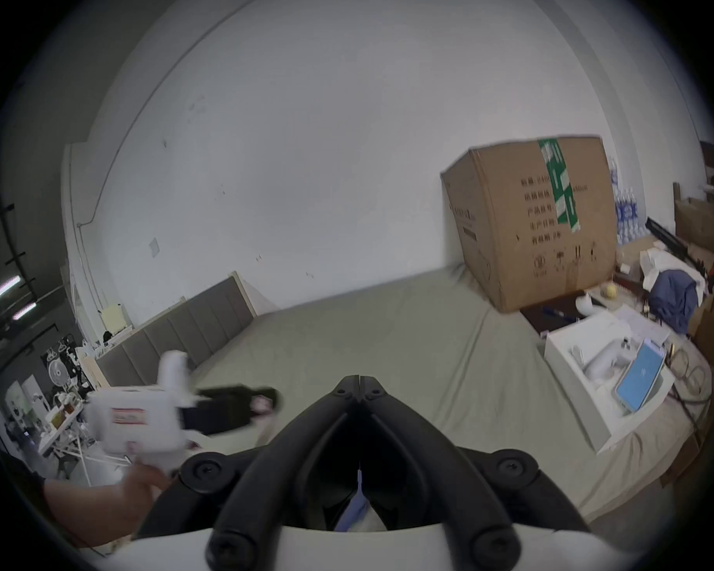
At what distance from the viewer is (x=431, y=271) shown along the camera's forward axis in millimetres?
1185

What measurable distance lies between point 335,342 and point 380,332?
0.178 metres

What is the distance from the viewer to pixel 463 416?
1.142ft

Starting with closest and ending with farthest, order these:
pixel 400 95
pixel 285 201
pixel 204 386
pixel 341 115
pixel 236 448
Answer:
pixel 236 448 < pixel 204 386 < pixel 400 95 < pixel 341 115 < pixel 285 201

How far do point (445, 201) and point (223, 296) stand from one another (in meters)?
1.504

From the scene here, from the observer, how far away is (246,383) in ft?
2.331

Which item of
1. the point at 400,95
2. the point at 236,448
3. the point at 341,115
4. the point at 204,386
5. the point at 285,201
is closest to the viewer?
the point at 236,448

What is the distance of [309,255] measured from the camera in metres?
1.343

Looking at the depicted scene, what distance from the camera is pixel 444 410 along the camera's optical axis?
38.1 centimetres

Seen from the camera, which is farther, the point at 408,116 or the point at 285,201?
the point at 285,201

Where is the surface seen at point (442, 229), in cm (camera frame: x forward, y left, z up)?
(112.0, -46.3, 30.3)

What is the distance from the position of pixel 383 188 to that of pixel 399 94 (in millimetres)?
562

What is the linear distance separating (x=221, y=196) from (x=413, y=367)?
1.617 m

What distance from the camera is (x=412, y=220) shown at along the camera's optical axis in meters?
1.139

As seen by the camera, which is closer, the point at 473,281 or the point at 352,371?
the point at 352,371

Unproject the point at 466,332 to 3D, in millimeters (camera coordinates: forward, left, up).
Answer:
(590, -321, -137)

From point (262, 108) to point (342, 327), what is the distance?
142.8cm

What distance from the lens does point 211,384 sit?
772 mm

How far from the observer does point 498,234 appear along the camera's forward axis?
20.56 inches

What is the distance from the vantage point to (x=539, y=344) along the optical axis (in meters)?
0.414

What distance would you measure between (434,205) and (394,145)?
389mm

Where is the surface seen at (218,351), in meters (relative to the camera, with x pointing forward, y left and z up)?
(1.123, 0.832, -0.398)

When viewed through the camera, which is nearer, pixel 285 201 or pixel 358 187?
pixel 358 187
